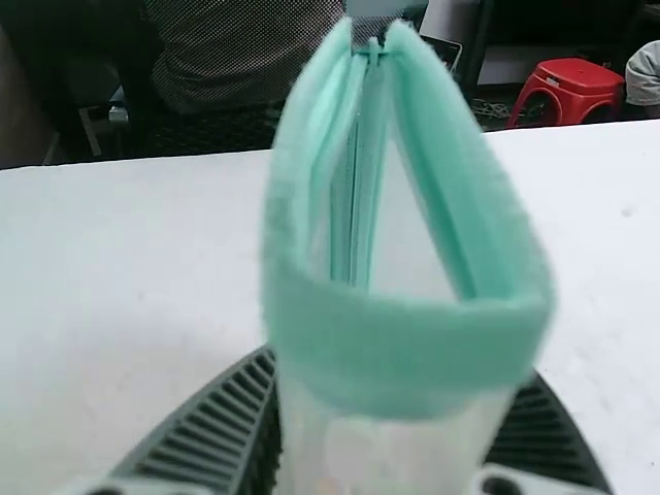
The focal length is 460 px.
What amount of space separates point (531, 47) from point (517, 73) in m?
0.145

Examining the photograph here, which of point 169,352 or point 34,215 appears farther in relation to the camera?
point 34,215

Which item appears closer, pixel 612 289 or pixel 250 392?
pixel 250 392

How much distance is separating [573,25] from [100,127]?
2287 mm

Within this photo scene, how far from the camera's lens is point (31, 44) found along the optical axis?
1.262m

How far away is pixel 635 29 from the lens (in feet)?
6.999

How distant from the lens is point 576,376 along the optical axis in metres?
0.301

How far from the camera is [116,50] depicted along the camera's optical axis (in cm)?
68.8

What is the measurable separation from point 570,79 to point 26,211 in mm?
2094

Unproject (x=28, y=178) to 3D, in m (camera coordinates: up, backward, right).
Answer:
(0.064, -0.434, -0.281)

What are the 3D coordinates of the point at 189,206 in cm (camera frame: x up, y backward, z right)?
(3.7, -41.8, -12.7)

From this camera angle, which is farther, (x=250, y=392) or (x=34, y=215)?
(x=34, y=215)

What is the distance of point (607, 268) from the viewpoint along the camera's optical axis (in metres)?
0.384

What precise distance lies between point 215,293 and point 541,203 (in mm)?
319

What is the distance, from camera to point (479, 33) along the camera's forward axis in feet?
8.123

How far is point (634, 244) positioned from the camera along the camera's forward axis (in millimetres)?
410

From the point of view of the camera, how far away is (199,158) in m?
0.481
